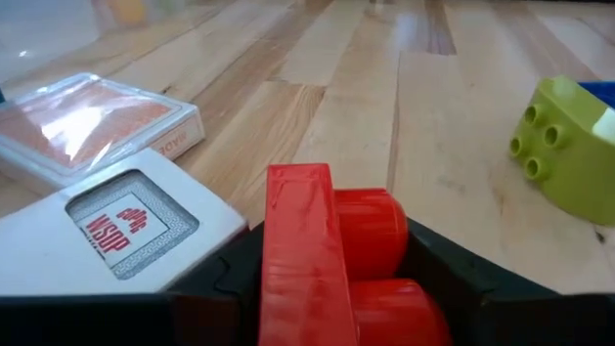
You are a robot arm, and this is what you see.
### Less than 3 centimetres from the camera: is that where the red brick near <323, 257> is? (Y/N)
N

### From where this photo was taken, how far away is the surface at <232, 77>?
About 19.8 centimetres

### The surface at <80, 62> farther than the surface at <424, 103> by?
About 4.6 centimetres

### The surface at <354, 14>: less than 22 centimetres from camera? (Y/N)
N

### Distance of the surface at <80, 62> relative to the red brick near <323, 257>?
About 24.2 centimetres

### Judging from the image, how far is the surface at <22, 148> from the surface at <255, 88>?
About 11.0 centimetres

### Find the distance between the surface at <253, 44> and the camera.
About 24.1 centimetres

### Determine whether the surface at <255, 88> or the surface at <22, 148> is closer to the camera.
The surface at <22, 148>

